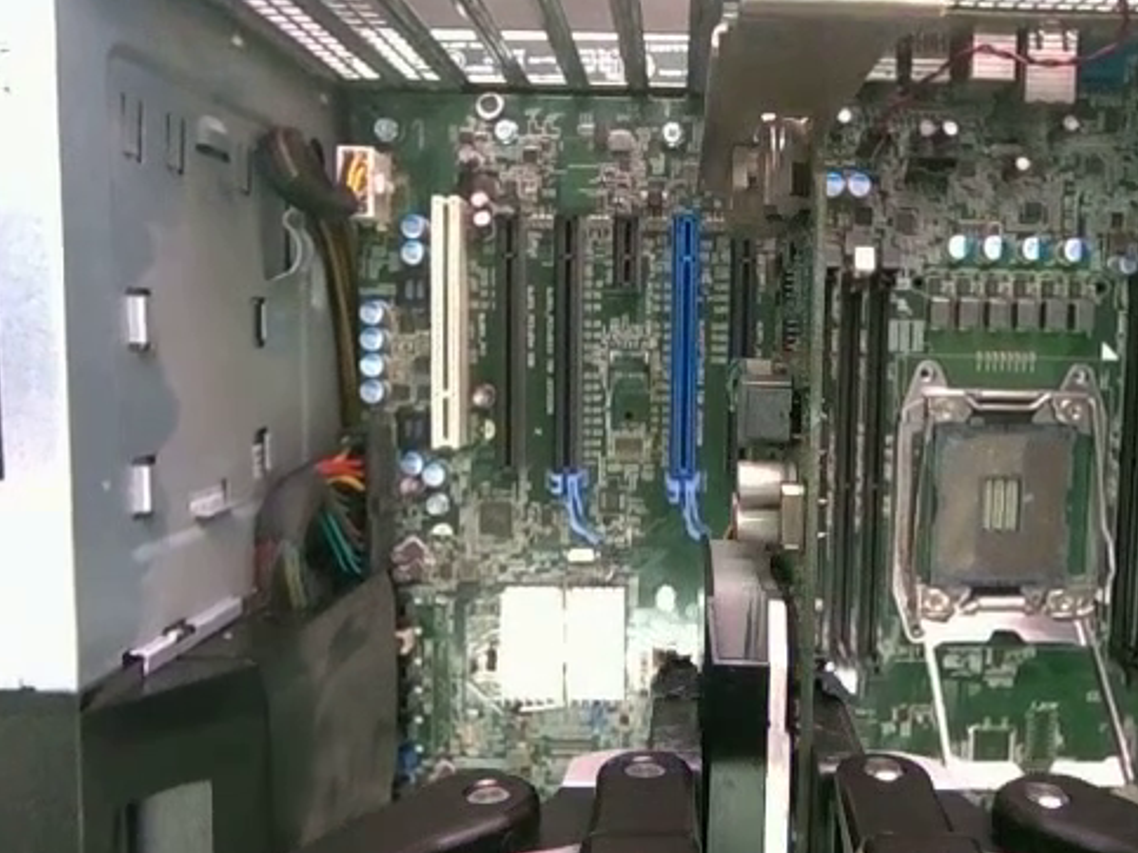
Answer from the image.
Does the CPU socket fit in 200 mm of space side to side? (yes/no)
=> yes
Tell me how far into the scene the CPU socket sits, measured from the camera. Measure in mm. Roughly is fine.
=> 336
